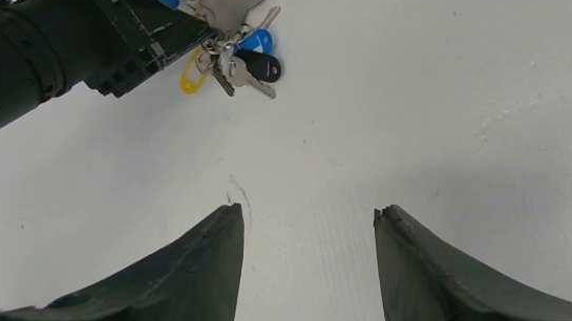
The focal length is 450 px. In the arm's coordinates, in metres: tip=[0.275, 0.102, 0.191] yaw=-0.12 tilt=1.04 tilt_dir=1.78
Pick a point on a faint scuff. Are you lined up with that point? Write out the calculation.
Faint scuff: at (234, 191)
Going straight down, the gripper lands at: (438, 201)
Error right in the image ~ -0.170 m
Error up in the image ~ 0.007 m
Image right, in the arm's axes = (cos(yaw), sin(yaw)) = (cos(-0.12), sin(-0.12)) = (0.993, -0.120)
Image up, in the arm's axes = (-sin(yaw), cos(yaw)) = (0.120, 0.993)
Move = error right * image right + error up * image up = -0.170 * (0.993, -0.120) + 0.007 * (0.120, 0.993) = (-0.168, 0.027) m
New position = tip + move = (0.275, 0.102) + (-0.168, 0.027) = (0.107, 0.129) m
Length of the move = sqrt((-0.168)**2 + 0.027**2) = 0.170 m
Lined up (within 0.02 m)? 0.170 >= 0.02, so no
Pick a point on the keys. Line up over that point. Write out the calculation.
Keys: at (237, 65)
Going straight down, the gripper lands at: (438, 201)
Error right in the image ~ -0.164 m
Error up in the image ~ 0.113 m
Image right, in the arm's axes = (cos(yaw), sin(yaw)) = (cos(-0.12), sin(-0.12)) = (0.993, -0.120)
Image up, in the arm's axes = (-sin(yaw), cos(yaw)) = (0.120, 0.993)
Move = error right * image right + error up * image up = -0.164 * (0.993, -0.120) + 0.113 * (0.120, 0.993) = (-0.149, 0.132) m
New position = tip + move = (0.275, 0.102) + (-0.149, 0.132) = (0.126, 0.234) m
Length of the move = sqrt((-0.149)**2 + 0.132**2) = 0.199 m
Already lined up (within 0.02 m)? 0.199 >= 0.02, so no
